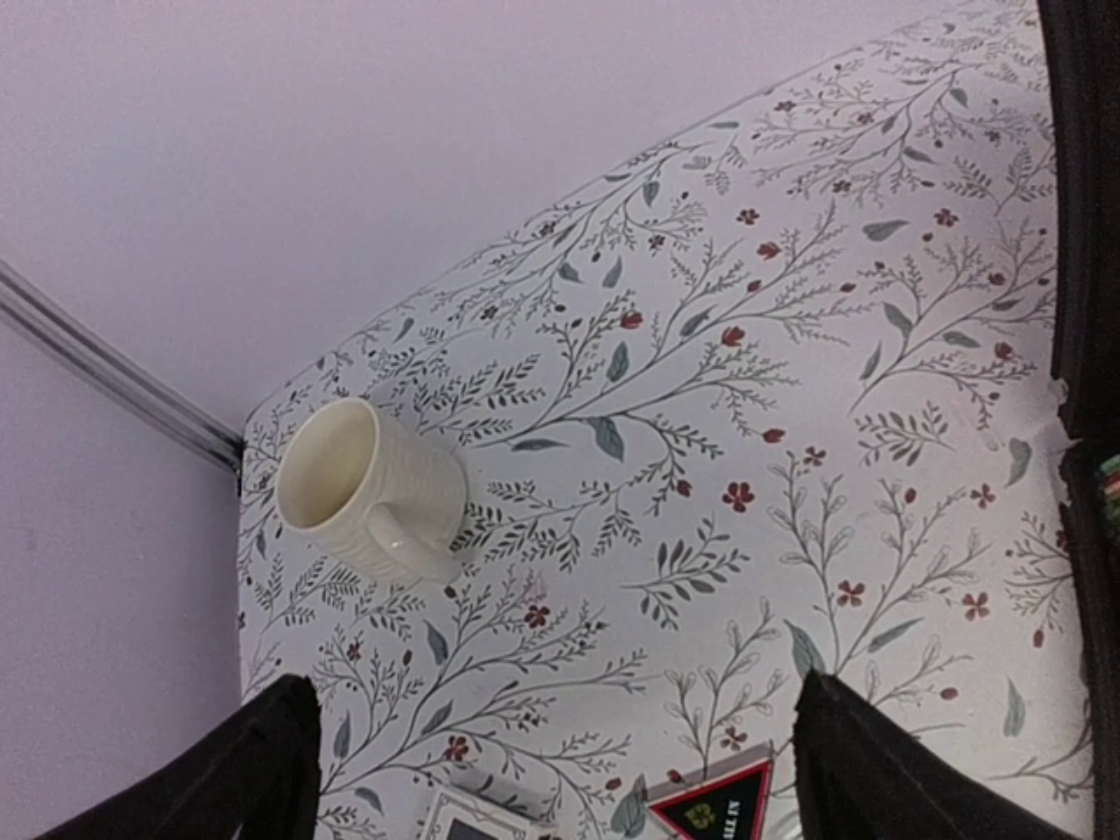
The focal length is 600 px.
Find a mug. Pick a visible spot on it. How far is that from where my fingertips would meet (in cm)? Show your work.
Where the fingertips would meet: at (556, 715), depth ≈ 9.4 cm
Mug: at (378, 497), depth ≈ 31.6 cm
Ahead = object depth − fingertip depth = 31.6 − 9.4 = 22.2 cm
Right of the fingertips ≈ -9.6 cm
Down from the fingertips ≈ -0.5 cm
Distance = √(ahead² + right² + down²) = √(22.2² + (-9.6)² + (-0.5)²) = 24.2 cm
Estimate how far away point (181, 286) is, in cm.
45.2
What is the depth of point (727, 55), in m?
0.438
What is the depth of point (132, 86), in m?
0.318
